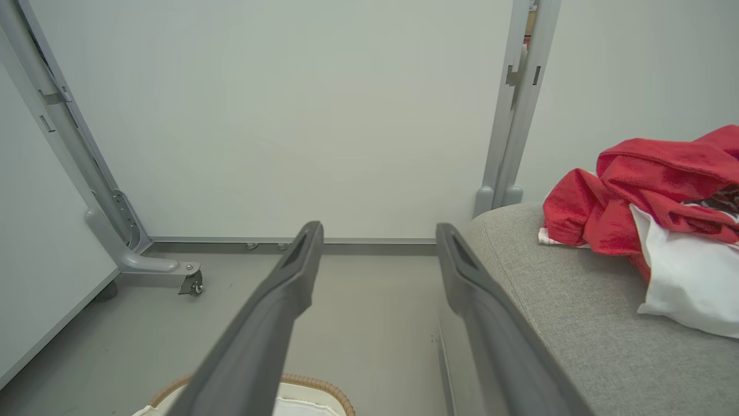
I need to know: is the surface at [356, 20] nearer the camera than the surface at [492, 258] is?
No.
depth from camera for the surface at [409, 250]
From where the picture was taken, the surface at [409, 250] is about 84.9 cm away.
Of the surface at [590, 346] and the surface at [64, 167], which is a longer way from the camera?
Given the surface at [590, 346] and the surface at [64, 167], the farther one from the lens is the surface at [64, 167].
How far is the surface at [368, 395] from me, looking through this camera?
The surface at [368, 395] lies at roughly 51.4 cm from the camera.
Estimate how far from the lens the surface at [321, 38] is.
Looking through the camera, the surface at [321, 38] is about 54.1 cm away.
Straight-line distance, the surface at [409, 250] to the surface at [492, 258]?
As the crow flies, the surface at [409, 250] to the surface at [492, 258] is 50.7 cm.
